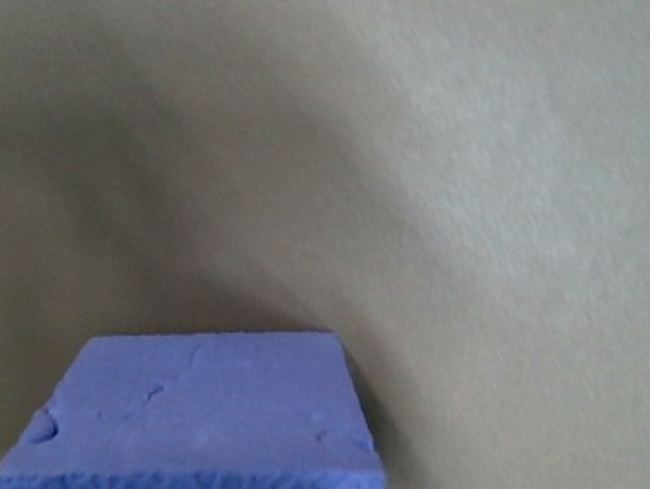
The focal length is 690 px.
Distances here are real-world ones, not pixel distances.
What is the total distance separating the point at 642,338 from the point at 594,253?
0.074 feet

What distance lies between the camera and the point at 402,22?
14.4cm

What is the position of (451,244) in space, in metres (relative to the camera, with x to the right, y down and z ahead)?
(0.027, 0.000, 0.154)

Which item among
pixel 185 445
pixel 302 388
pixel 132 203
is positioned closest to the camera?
pixel 185 445

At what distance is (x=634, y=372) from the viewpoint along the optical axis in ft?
0.53

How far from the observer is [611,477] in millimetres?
165

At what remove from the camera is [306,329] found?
0.16m

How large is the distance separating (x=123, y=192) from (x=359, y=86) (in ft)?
0.18

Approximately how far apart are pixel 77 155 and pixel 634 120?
0.12m

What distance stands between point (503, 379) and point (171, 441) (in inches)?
3.27

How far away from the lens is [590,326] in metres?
0.16

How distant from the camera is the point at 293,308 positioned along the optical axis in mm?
155

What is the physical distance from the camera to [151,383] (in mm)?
130

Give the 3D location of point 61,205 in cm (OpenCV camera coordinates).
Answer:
(-5.9, -0.9, 15.0)

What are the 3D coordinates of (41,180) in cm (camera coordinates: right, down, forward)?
(-6.3, -1.4, 14.8)

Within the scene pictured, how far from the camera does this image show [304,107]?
5.79 inches

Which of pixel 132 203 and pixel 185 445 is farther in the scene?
pixel 132 203

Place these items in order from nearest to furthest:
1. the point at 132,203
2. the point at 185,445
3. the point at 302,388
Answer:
the point at 185,445 → the point at 302,388 → the point at 132,203

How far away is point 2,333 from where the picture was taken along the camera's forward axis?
15.5 centimetres

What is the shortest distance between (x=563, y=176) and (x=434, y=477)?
74 mm

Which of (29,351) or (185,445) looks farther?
(29,351)

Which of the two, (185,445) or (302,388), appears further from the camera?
(302,388)

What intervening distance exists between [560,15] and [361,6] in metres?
0.04
